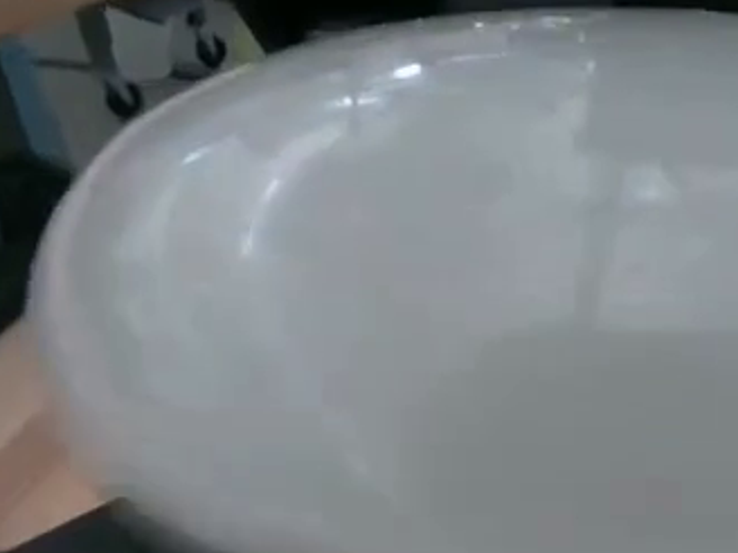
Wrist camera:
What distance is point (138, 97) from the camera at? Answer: 2803 millimeters
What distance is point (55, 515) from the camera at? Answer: 286 millimeters
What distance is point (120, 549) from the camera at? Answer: 61 millimeters
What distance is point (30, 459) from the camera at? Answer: 313 millimeters
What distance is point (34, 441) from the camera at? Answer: 321 millimeters
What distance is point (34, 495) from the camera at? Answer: 296 millimeters
